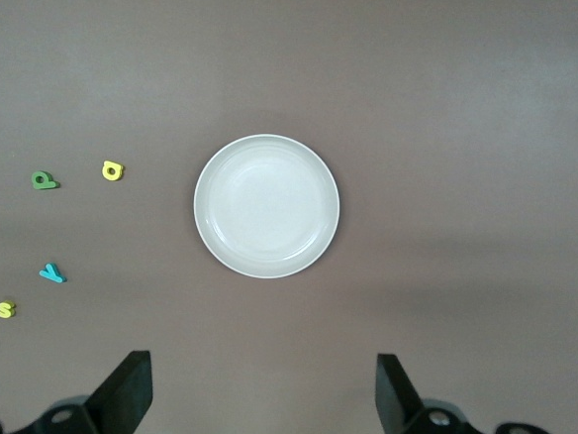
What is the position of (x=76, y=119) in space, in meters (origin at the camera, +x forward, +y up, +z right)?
(0.529, 0.135, -0.293)

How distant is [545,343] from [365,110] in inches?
17.68

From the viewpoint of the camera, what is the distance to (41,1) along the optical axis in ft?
1.652

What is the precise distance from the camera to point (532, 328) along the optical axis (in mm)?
572

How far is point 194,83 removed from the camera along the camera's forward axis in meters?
0.519

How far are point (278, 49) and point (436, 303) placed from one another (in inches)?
16.83

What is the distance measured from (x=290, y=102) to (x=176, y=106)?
0.509ft

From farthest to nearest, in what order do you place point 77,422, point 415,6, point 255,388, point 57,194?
1. point 255,388
2. point 57,194
3. point 415,6
4. point 77,422

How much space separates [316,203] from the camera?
0.537 m

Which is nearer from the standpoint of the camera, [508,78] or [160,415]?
[508,78]

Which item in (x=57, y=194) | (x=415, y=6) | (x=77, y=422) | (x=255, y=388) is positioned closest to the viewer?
(x=77, y=422)

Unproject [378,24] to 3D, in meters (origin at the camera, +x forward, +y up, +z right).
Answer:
(0.502, 0.253, 0.118)

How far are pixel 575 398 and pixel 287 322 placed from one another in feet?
1.546

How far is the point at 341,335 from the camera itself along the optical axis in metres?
0.579

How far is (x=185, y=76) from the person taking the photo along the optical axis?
51.7 cm

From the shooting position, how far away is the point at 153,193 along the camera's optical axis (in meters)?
0.546

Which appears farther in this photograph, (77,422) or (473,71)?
(473,71)

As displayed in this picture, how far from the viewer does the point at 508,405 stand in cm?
59.4

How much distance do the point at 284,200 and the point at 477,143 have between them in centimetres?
27.9

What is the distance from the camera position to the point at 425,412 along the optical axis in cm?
10.7

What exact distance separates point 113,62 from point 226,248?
0.293m

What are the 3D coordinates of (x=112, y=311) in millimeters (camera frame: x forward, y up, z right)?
(579, -144, -268)

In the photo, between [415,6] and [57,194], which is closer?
[415,6]
